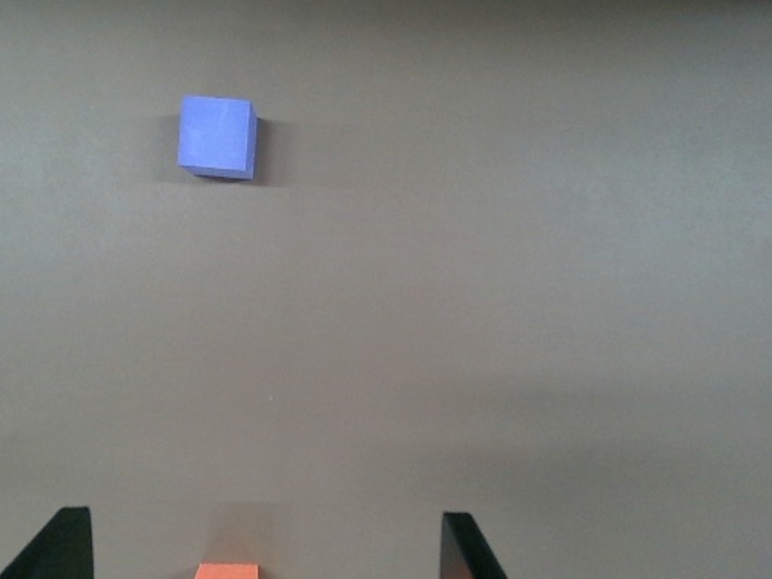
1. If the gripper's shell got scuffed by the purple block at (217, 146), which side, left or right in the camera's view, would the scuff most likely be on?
left
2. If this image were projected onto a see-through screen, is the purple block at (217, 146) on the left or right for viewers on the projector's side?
left
